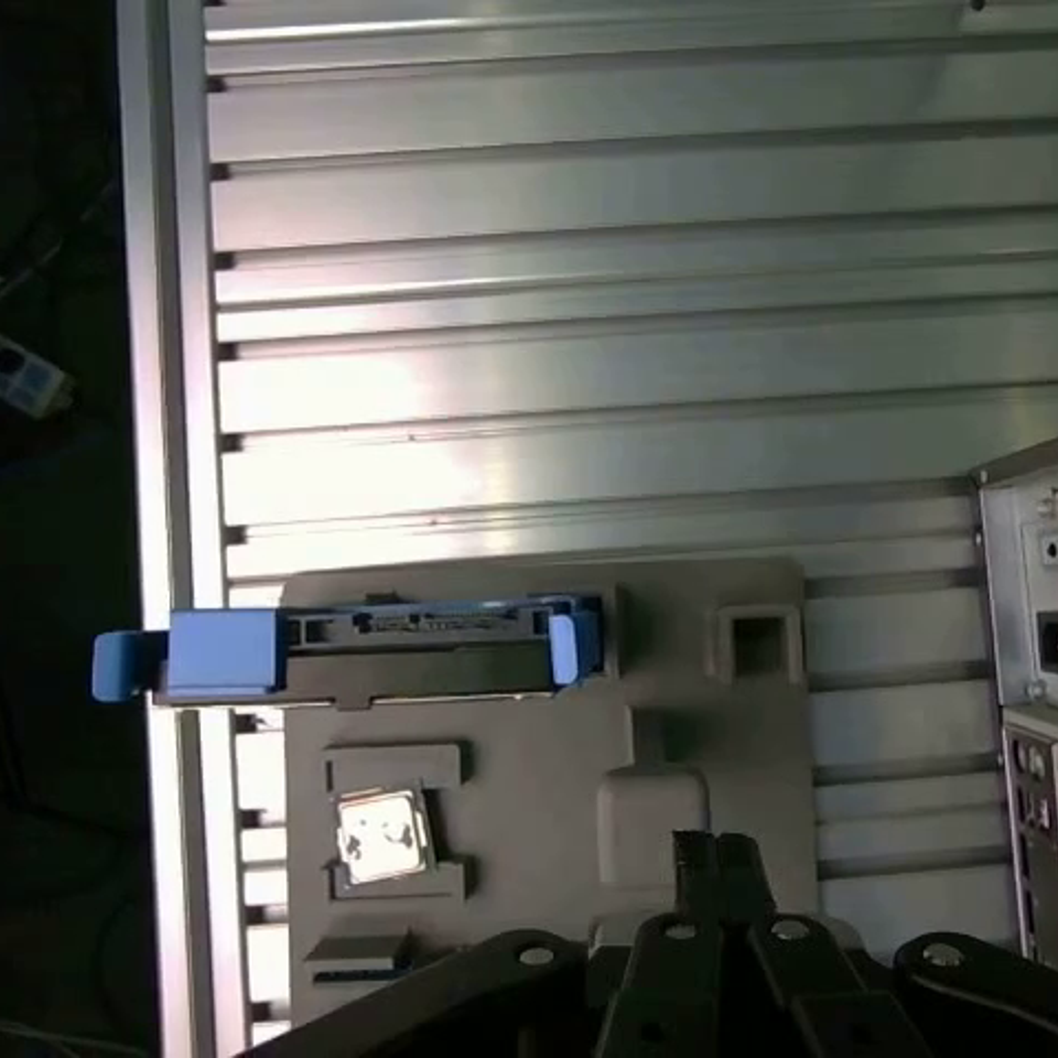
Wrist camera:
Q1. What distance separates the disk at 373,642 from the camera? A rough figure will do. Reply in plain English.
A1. Around 21 centimetres.

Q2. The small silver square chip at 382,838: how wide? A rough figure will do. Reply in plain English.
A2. I'd estimate 4 centimetres.

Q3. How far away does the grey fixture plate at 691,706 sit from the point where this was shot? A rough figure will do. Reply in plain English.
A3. The camera is 36 centimetres from the grey fixture plate at 691,706.

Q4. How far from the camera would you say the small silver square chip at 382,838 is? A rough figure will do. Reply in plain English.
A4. Estimated at 34 centimetres.

